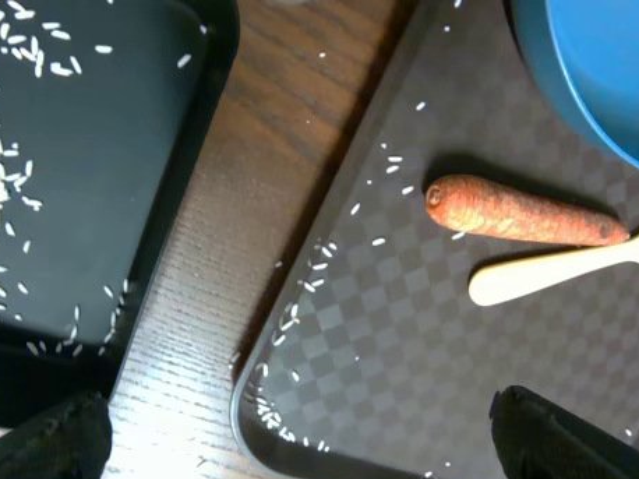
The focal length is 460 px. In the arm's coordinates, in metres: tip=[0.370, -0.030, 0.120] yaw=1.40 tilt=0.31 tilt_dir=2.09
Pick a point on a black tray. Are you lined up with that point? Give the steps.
Black tray: pixel (403, 355)
Where the gripper would land: (231, 254)
Offset right in the image ≈ 0.092 m
Offset up in the image ≈ -0.061 m
Image right, in the arm's axes = (cos(yaw), sin(yaw)) = (cos(1.40), sin(1.40)) = (0.170, 0.985)
Image up, in the arm's axes = (-sin(yaw), cos(yaw)) = (-0.985, 0.170)
Move = offset right × image right + offset up × image up = 0.092 × (0.170, 0.985) + (-0.061) × (-0.985, 0.170) = (0.076, 0.080) m
Goal = tip + move = (0.370, -0.030) + (0.076, 0.080) = (0.446, 0.050) m
Distance to move = √(0.076² + 0.080²) = 0.110 m
Lined up (within 0.02 m)? 0.110 ≥ 0.02, so no
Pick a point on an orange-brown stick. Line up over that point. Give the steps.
Orange-brown stick: pixel (472, 204)
Where the gripper would land: (231, 254)
Offset right in the image ≈ 0.104 m
Offset up in the image ≈ 0.026 m
Image right, in the arm's axes = (cos(yaw), sin(yaw)) = (cos(1.40), sin(1.40)) = (0.170, 0.985)
Image up, in the arm's axes = (-sin(yaw), cos(yaw)) = (-0.985, 0.170)
Move = offset right × image right + offset up × image up = 0.104 × (0.170, 0.985) + 0.026 × (-0.985, 0.170) = (-0.008, 0.107) m
Goal = tip + move = (0.370, -0.030) + (-0.008, 0.107) = (0.362, 0.077) m
Distance to move = √((-0.008)² + 0.107²) = 0.107 m
Lined up before the move (within 0.02 m)? 0.107 ≥ 0.02, so no
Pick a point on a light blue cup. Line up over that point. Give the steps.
Light blue cup: pixel (634, 60)
Where the gripper would land: (231, 254)
Offset right in the image ≈ 0.205 m
Offset up in the image ≈ 0.094 m
Image right, in the arm's axes = (cos(yaw), sin(yaw)) = (cos(1.40), sin(1.40)) = (0.170, 0.985)
Image up, in the arm's axes = (-sin(yaw), cos(yaw)) = (-0.985, 0.170)
Move = offset right × image right + offset up × image up = 0.205 × (0.170, 0.985) + 0.094 × (-0.985, 0.170) = (-0.058, 0.218) m
Goal = tip + move = (0.370, -0.030) + (-0.058, 0.218) = (0.312, 0.188) m
Distance to move = √((-0.058)² + 0.218²) = 0.226 m
Lined up before the move (within 0.02 m)? 0.226 ≥ 0.02, so no
